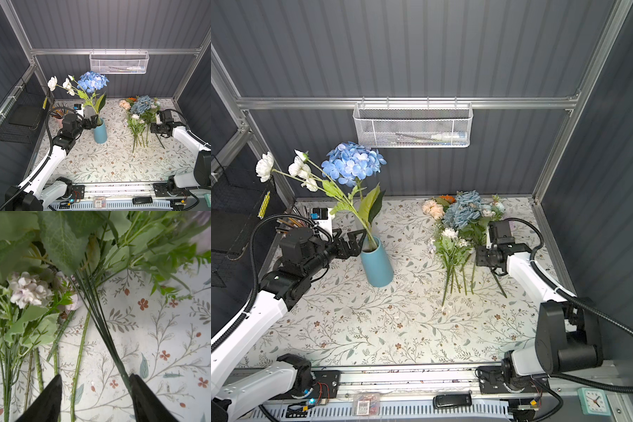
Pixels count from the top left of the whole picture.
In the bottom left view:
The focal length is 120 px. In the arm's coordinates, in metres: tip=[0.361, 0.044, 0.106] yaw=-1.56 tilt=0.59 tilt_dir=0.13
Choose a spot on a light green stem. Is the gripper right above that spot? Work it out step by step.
Light green stem: pixel (79, 357)
Spot straight below the gripper: (100, 355)
Error right in the image ≈ -0.031 m
Error up in the image ≈ -0.001 m
Image right, in the arm's axes = (cos(yaw), sin(yaw)) = (cos(-1.56), sin(-1.56)) = (0.011, -1.000)
Image up, in the arm's axes = (-sin(yaw), cos(yaw)) = (1.000, 0.011)
Move = error right * image right + error up * image up = -0.031 * (0.011, -1.000) + (-0.001) * (1.000, 0.011) = (-0.001, 0.031) m
Target = tip + move = (0.361, 0.044) + (-0.001, 0.031) = (0.360, 0.075) m
Length of the move = sqrt((-0.001)^2 + 0.031^2) = 0.031 m
Lined up (within 0.02 m)? 0.031 >= 0.02, so no
